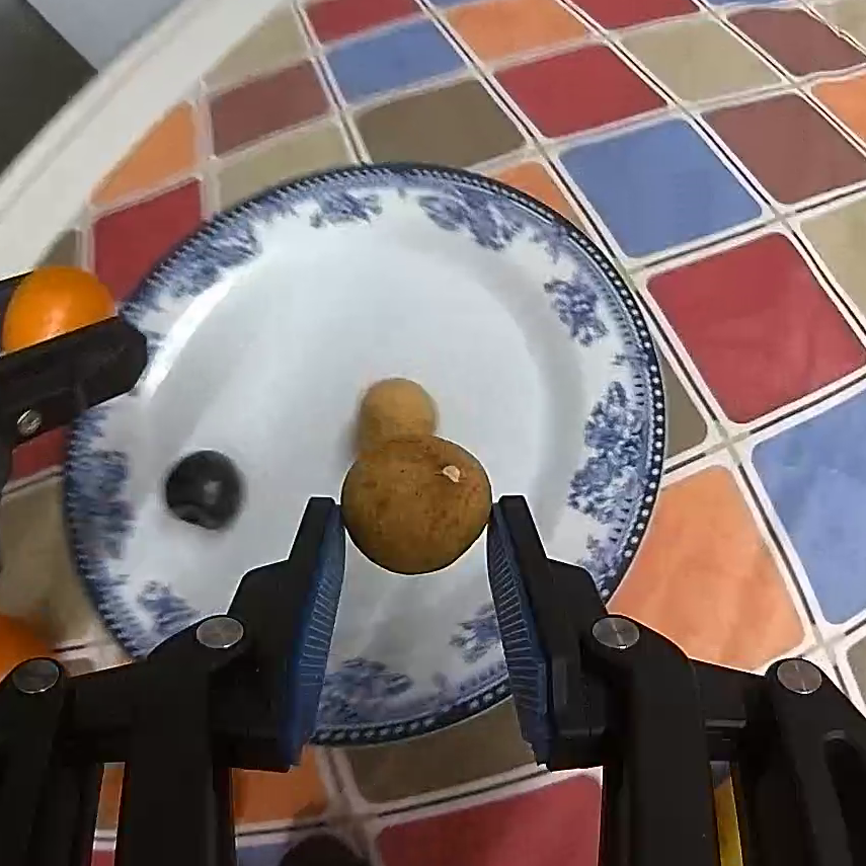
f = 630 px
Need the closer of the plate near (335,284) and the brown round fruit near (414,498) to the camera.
brown round fruit
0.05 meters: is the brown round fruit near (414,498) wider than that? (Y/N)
N
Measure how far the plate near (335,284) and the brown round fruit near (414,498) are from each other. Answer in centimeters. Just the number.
15.1
